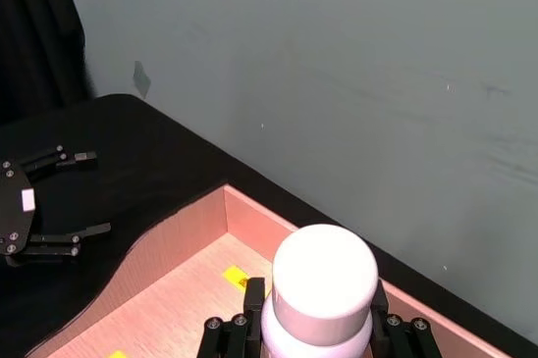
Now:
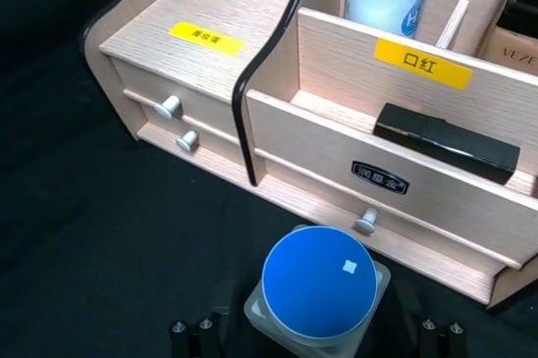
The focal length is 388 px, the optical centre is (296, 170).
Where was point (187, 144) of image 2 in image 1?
out of view
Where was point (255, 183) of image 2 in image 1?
out of view
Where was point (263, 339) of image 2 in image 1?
out of view
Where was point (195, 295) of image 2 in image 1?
out of view
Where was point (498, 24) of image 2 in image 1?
out of view
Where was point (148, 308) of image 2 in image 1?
out of view
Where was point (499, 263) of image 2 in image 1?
out of view
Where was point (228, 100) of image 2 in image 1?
out of view
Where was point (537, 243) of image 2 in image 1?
out of view
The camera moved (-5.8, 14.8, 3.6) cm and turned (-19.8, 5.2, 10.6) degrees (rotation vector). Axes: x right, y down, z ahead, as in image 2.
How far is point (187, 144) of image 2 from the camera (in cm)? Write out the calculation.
Same point in image 1: out of view, so can't triangulate
Depth by eye ≈ 26.6 cm
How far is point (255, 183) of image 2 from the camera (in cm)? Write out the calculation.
Same point in image 1: out of view, so can't triangulate
Depth by eye ≈ 26.3 cm
